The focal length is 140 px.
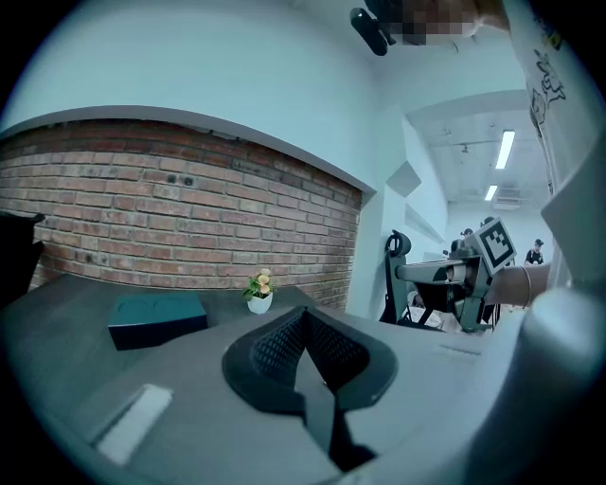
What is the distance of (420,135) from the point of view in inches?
63.82

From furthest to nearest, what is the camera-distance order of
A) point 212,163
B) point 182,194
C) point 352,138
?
point 352,138 > point 212,163 > point 182,194

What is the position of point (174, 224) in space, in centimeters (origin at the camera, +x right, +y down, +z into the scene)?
(-50.2, -5.4, 44.8)

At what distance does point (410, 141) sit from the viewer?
0.825 meters

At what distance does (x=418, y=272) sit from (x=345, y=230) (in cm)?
80.7

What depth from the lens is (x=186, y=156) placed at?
1.426 feet

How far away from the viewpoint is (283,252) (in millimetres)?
724

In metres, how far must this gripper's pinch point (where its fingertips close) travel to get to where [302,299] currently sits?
0.546

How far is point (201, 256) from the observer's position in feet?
1.693

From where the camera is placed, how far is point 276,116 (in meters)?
0.490

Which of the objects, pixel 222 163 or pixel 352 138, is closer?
pixel 222 163

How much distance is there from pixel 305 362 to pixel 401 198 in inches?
50.15

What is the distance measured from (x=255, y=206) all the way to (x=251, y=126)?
13.03 inches

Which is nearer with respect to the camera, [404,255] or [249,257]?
[249,257]

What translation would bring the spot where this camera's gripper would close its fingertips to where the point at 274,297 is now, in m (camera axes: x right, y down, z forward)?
(-0.135, 0.205, 0.482)

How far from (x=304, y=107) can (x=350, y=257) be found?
0.972 metres

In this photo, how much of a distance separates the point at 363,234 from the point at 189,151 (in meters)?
1.115

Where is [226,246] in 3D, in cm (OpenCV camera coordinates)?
(-32.8, 3.5, 57.2)

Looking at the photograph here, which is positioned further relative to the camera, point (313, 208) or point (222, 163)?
point (313, 208)

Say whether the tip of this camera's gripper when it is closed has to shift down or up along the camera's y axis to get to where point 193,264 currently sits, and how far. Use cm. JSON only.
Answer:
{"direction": "down", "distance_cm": 5.4}

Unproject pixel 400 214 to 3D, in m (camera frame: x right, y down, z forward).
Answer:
(0.796, -0.199, 1.039)

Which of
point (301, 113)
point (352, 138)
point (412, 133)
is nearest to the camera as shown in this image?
point (301, 113)

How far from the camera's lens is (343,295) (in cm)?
102.5

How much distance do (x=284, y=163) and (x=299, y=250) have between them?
1.526 ft

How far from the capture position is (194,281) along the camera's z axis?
19.86 inches

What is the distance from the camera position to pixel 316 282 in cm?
86.5

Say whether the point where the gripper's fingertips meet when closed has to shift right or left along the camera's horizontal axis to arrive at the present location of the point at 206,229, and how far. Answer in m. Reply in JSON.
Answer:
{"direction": "left", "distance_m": 0.402}
